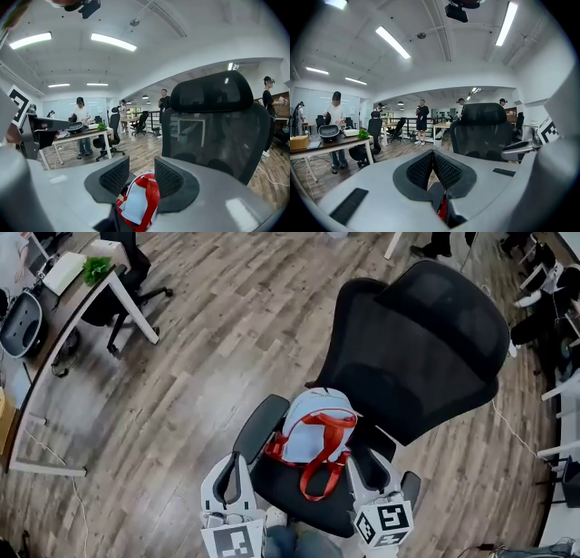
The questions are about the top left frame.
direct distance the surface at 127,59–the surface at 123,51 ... 0.61 m.
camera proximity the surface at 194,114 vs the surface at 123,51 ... The surface at 194,114.
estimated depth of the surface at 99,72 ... 3.84 m.
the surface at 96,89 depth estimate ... 4.66 m.
